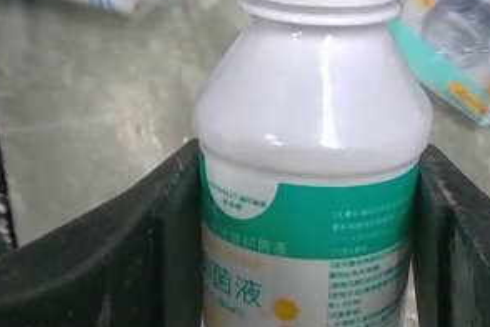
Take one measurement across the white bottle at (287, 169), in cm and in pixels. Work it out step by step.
Physical span ≈ 3.9 cm
Endpoints: (200, 169), (419, 169)
Span in pixels = 419 − 200 = 219 px
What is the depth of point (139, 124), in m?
0.283
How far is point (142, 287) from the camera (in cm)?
9.0
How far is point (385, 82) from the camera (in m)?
0.111
